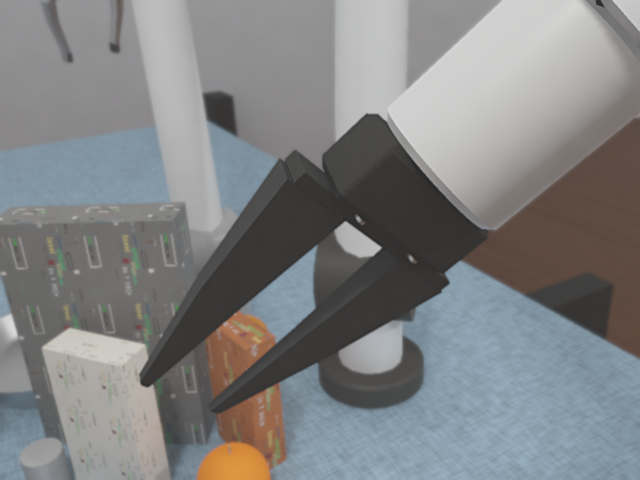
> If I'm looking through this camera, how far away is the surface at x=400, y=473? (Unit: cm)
70.3 cm
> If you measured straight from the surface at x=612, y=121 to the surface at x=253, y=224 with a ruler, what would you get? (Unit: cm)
12.7 cm
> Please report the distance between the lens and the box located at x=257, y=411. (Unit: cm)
67.8 cm
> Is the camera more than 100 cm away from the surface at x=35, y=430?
no
